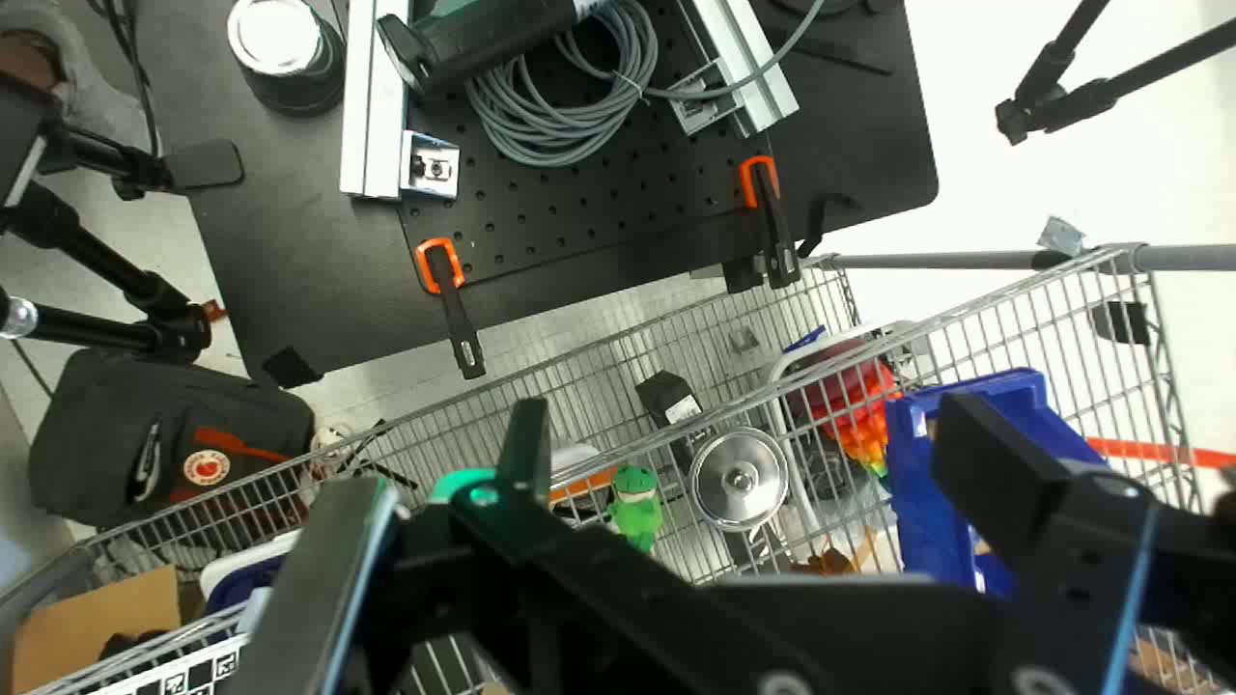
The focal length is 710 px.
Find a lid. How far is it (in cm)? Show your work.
Position in the image: (740, 469)
Edges: (717, 434), (761, 523)
Size in pixels = sqrt((761 - 717)^2 + (523 - 434)^2) = 99 px
Real size: about 9.2 cm
Distance from the camera = focal length * real size / size in pixels = 710 * 9.2 / 99 = 66.0 cm
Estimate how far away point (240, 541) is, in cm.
120.9
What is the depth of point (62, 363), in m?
1.166
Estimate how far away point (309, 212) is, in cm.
54.3
